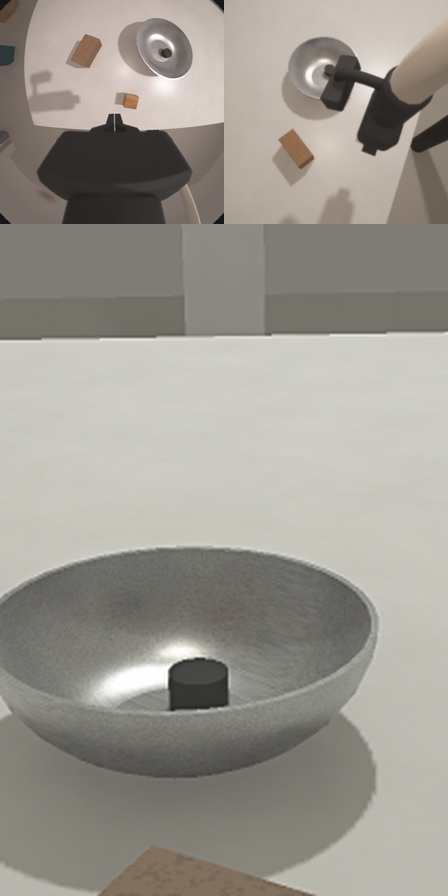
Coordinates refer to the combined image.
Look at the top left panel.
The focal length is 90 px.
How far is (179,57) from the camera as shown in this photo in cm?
18.7

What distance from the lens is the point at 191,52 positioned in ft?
0.48

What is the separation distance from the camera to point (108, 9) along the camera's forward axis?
0.15 metres

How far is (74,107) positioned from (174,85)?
1.016ft

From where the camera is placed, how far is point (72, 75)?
0.760 ft

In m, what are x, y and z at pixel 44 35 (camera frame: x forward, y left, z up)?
(0.176, 0.224, 0.253)

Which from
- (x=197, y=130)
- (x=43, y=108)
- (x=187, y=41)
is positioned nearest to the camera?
(x=187, y=41)

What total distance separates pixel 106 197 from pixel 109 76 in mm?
243

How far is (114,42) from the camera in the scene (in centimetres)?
19.8

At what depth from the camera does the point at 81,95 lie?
252 millimetres

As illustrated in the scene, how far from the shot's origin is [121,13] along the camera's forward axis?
0.16 metres

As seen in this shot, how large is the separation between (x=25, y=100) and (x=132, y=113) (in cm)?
163.5

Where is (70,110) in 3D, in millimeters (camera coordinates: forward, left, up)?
(269, 127, 4)

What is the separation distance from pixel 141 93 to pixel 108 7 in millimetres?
289

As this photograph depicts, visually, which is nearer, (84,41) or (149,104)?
(84,41)

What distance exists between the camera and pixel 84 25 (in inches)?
6.94

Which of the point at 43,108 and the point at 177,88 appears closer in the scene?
the point at 177,88
